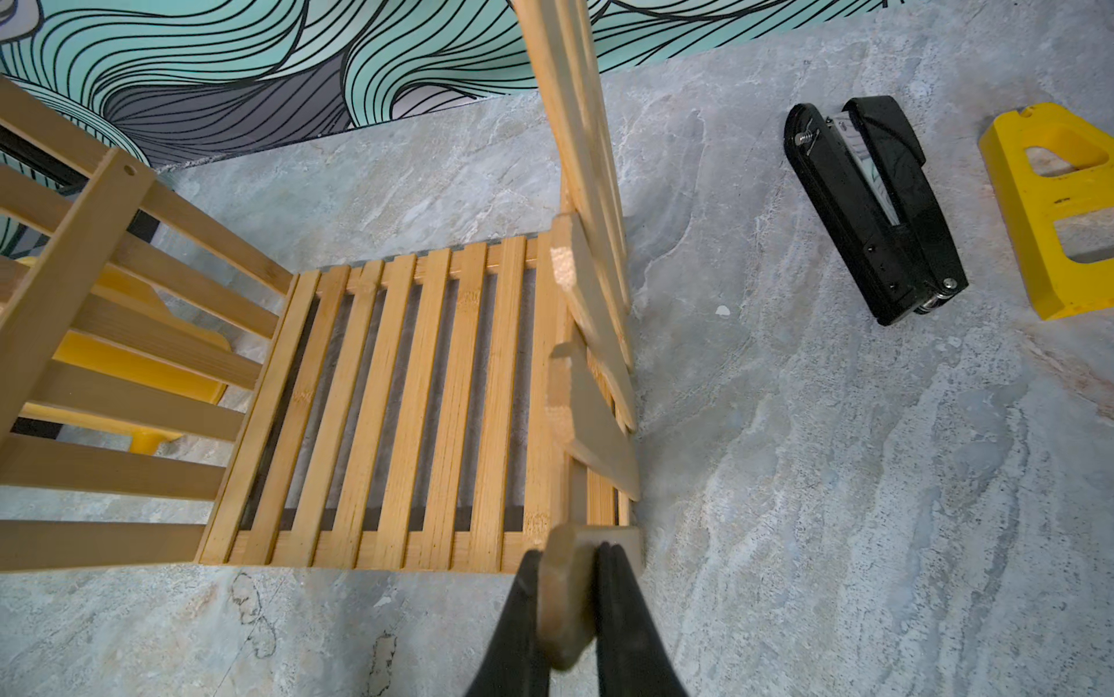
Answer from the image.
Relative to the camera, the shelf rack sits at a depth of 259 millimetres.
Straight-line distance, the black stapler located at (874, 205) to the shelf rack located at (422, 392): 300 millimetres.
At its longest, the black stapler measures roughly 135 millimetres.
